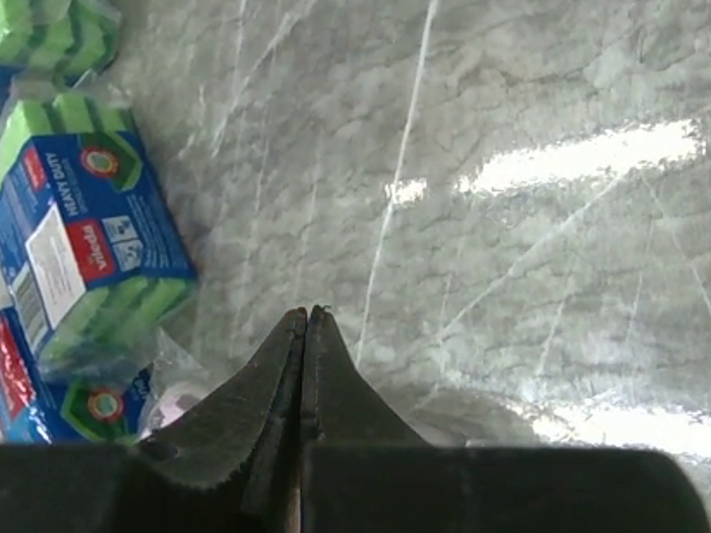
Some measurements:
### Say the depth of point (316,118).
Approximately 282 mm

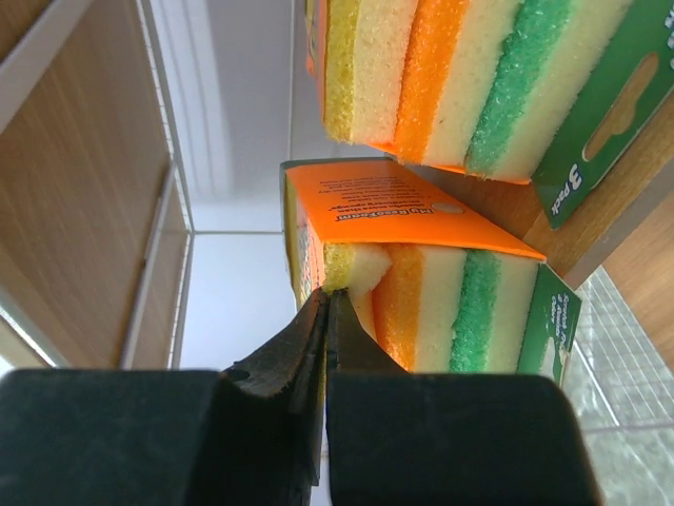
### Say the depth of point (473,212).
Approximately 159 mm

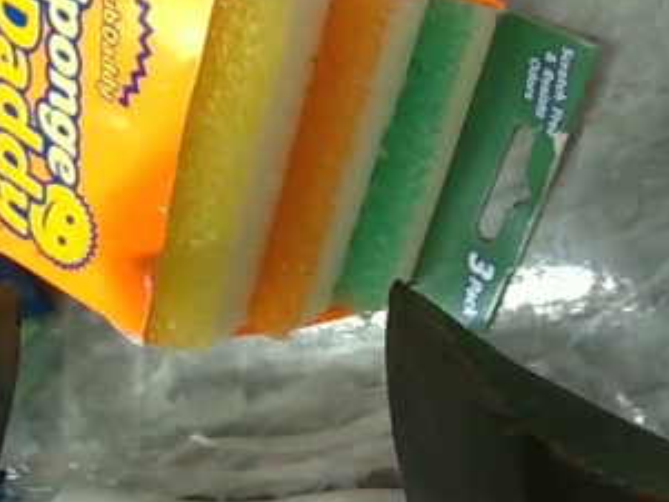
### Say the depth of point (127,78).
Approximately 144 mm

